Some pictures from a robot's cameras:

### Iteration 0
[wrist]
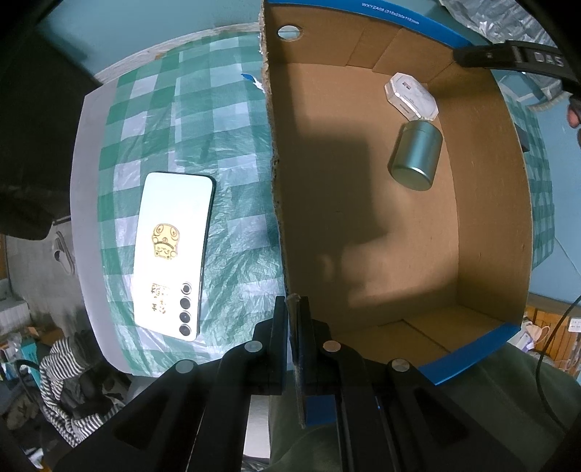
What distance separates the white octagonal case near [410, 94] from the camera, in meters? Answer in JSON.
{"estimate_m": 0.179}
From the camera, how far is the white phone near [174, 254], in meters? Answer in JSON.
{"estimate_m": 0.187}

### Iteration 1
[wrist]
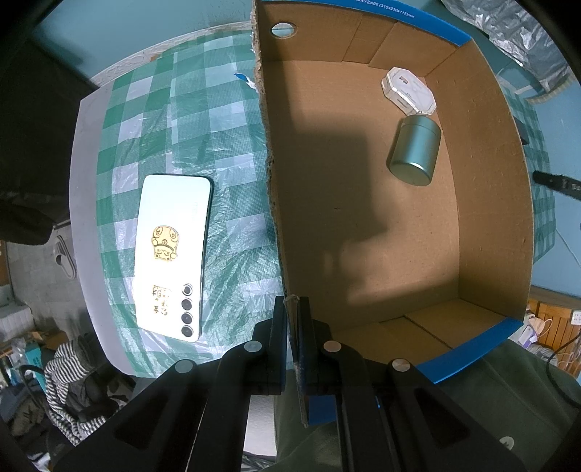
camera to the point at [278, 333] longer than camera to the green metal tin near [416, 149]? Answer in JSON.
{"estimate": false}
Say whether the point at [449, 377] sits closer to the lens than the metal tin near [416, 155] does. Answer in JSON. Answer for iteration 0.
{"estimate": true}
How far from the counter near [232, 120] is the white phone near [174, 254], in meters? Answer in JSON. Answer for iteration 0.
{"estimate_m": 0.139}
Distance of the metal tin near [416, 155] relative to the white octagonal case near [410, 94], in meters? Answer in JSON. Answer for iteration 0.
{"estimate_m": 0.090}
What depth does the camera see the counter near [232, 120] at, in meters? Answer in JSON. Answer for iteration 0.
{"estimate_m": 0.187}
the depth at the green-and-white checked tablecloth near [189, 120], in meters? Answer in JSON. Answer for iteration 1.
{"estimate_m": 0.182}
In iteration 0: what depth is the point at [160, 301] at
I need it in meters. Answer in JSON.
{"estimate_m": 0.188}
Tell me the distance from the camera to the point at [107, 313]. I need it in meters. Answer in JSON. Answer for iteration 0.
{"estimate_m": 0.186}
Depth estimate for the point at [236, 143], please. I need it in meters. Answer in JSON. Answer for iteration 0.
{"estimate_m": 0.190}
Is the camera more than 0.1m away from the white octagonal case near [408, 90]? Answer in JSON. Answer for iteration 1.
{"estimate": true}
